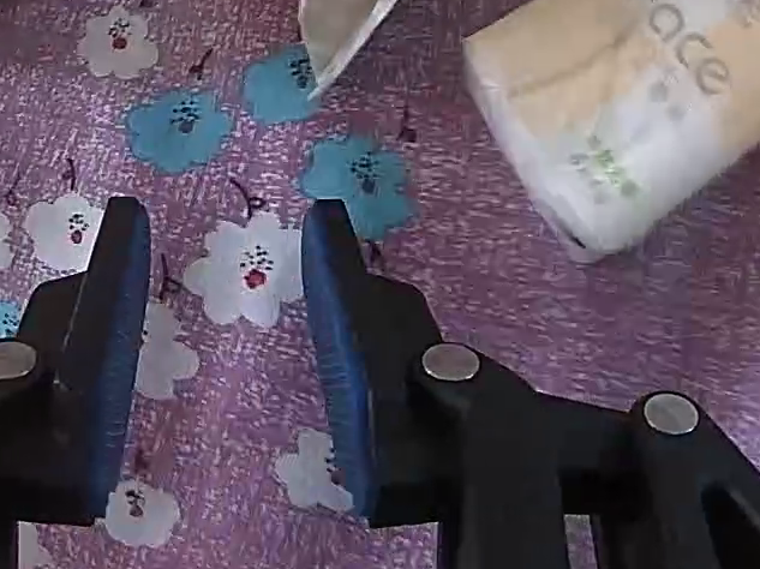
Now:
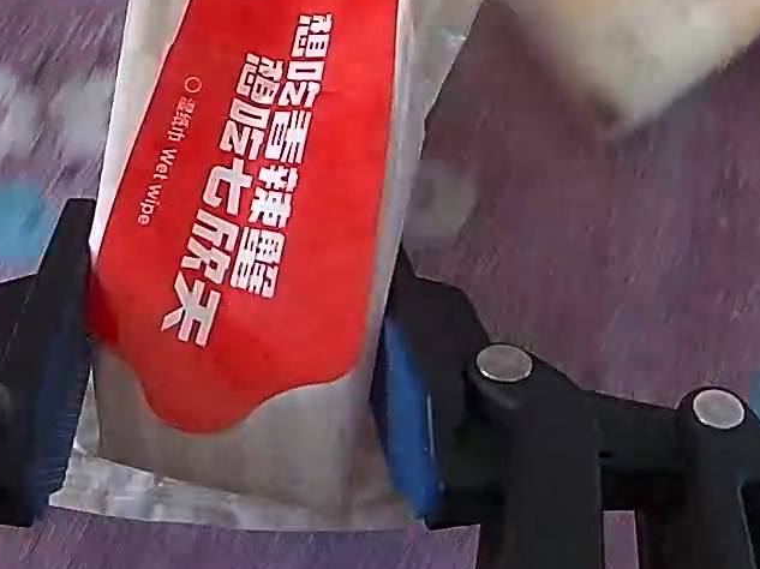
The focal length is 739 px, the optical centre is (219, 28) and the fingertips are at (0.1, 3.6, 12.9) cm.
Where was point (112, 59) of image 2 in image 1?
[77, 175]
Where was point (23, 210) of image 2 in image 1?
[3, 321]
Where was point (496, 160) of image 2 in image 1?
[461, 281]
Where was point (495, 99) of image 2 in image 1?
[464, 211]
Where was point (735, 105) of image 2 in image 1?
[752, 197]
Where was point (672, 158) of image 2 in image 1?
[669, 268]
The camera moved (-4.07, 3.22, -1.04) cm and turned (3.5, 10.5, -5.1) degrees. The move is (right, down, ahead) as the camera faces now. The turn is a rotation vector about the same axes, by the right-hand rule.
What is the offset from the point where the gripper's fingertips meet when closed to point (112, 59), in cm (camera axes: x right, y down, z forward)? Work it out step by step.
Match in image 1: (77, 175)
Lens distortion: small
With the camera's turn undone = (77, 175) rotated by (-3.5, -10.5, 5.1) degrees = (-89, 212)
Shift in x = -89 - 112 = -201 px
Pixels from centre = -89 - 219 = -308 px
Depth = (focal length × move right - pixels from centre × move ahead) / shift = (739 × (-4.07) - (-308) × (-1.04)) / (-201) = (-3007.73 - 320.32) / (-201) = -3328.05 / (-201) = 16.6 cm
Right of the camera = (x - centre x) × depth / focal length = (112 - 219) × 16.6 / 739 = -2.4 cm
Down from the camera = (y - centre y) × depth / focal length = (59 - 28) × 16.6 / 739 = 0.7 cm
From the fingertips = (right, down, depth) - fingertips = (-2.4, 0.7, 16.6) - (0.1, 3.6, 12.9) = (-2.5, -2.9, 3.7) cm
Would the fingertips close on that exact spot? no
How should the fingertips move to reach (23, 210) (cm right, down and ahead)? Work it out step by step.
Match in image 1: (3, 321)
Lens distortion: too large to triangulate
Depth ≈ 14.7 cm
Right of the camera ≈ -4.1 cm
Down from the camera ≈ 3.8 cm
From the fingertips = (right, down, depth) - fingertips = (-4.1, 3.8, 14.7) - (0.1, 3.6, 12.9) = (-4.2, 0.2, 1.8) cm
Would the fingertips close on that exact spot? no
